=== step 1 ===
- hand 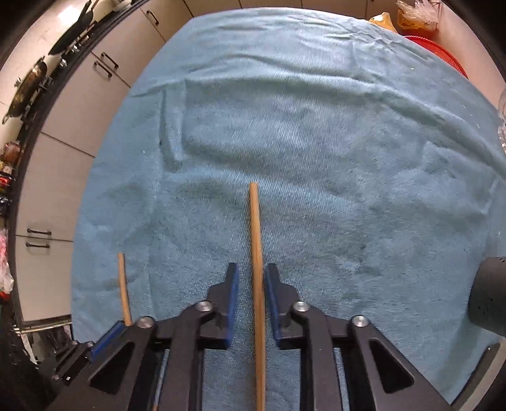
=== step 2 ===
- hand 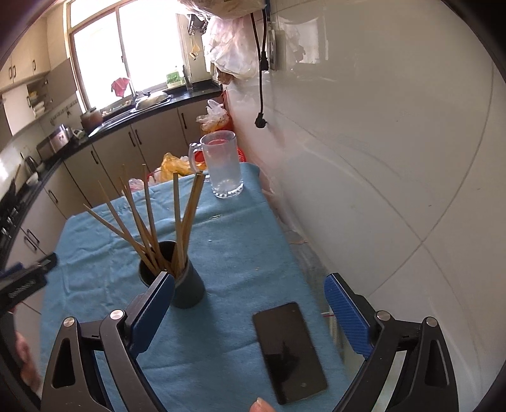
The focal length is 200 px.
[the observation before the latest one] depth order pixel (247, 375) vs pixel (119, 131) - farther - Pixel (119, 131).
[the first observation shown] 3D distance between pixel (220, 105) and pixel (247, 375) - 23.2 centimeters.
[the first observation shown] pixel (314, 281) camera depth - 12.1 centimeters.
